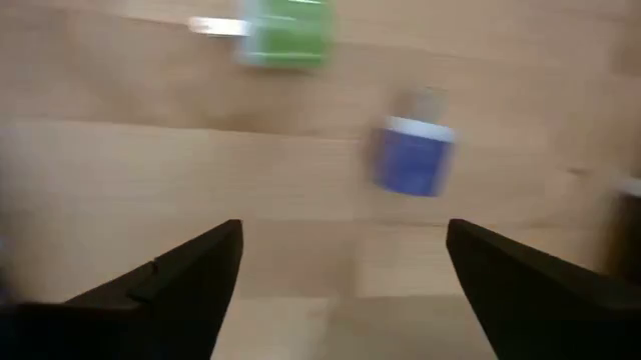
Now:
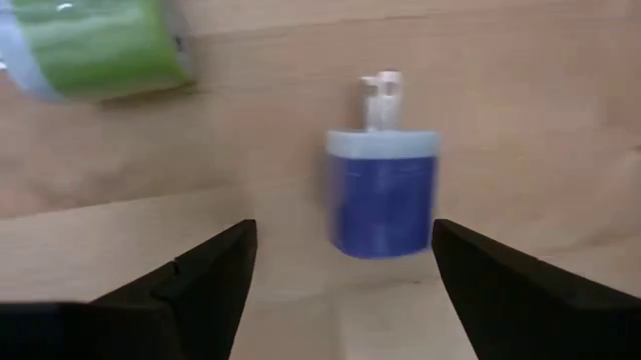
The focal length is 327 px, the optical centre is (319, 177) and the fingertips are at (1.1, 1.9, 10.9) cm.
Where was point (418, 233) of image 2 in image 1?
[427, 185]
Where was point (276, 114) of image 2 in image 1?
[352, 98]
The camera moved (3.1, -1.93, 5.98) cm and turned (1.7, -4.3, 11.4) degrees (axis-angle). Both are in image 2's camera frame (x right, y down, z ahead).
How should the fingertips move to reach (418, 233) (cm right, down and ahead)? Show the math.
Match in image 1: (427, 185)
Lens distortion: small
Corrected for the turn = (427, 185) rotated by (-1.7, 4.3, -11.4) degrees = (455, 170)
Parallax in y = 170 - 233 = -63 px
Pixels from centre = 170 - 177 = -7 px
Depth = (focal length * move down - pixels from centre * move ahead) / parallax = (327 * (-1.93) - (-7) * 5.98) / (-63) = (-631.11 - (-41.86)) / (-63) = -589.25 / (-63) = 9.4 cm
Right of the camera = (x - centre x) * depth / focal length = (418 - 319) * 9.4 / 327 = 2.8 cm
Down from the camera = (y - centre y) * depth / focal length = (233 - 177) * 9.4 / 327 = 1.6 cm
Offset = (right, down, depth) - fingertips = (2.8, 1.6, 9.4) - (1.1, 1.9, 10.9) = (1.7, -0.3, -1.5) cm
Between the fingers? yes
